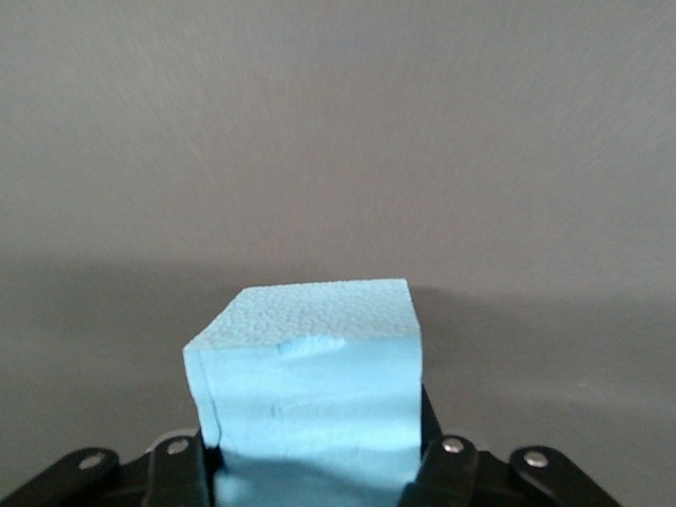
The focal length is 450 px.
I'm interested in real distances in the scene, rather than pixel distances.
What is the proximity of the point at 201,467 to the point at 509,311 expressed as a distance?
13.4 centimetres

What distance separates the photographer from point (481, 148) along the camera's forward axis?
0.585 ft

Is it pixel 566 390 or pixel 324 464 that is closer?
pixel 324 464

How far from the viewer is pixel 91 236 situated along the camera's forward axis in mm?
201

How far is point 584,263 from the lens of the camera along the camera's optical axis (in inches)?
7.10

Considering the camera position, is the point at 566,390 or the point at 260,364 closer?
the point at 260,364

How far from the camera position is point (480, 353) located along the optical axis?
0.190 metres

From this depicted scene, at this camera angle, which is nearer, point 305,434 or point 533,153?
point 305,434

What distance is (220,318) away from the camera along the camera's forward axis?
0.131m

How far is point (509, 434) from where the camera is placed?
194mm

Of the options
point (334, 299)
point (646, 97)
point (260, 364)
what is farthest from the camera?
point (646, 97)

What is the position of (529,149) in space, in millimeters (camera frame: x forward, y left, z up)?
(176, -77, 42)

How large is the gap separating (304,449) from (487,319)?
0.354 feet

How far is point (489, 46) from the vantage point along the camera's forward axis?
17.3 centimetres

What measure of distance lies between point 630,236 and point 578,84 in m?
0.064

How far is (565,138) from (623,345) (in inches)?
3.54

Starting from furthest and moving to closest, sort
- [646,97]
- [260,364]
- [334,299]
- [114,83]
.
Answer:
1. [114,83]
2. [646,97]
3. [334,299]
4. [260,364]

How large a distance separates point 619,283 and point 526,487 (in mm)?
115

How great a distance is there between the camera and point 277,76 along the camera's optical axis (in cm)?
18.3

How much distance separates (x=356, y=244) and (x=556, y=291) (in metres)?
0.085

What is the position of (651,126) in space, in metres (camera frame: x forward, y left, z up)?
(0.170, -0.122, 0.050)

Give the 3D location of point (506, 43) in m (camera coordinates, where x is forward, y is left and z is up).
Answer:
(0.172, -0.066, 0.082)

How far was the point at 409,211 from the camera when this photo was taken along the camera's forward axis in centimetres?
18.5
